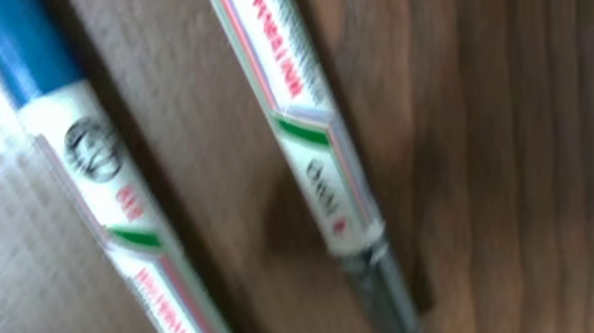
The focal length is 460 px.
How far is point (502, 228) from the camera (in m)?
0.136
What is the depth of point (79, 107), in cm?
9.7
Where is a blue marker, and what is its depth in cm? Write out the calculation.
Pixel: (64, 120)
Edges: (81, 208), (139, 174)
Size in the image = √((139 − 81)² + (208 − 174)²) = 67 px
Real size ≈ 1.5 cm
Depth = focal length × real size / size in the image = 460 × 1.5 / 67 = 10.3 cm
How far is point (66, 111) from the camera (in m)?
0.095
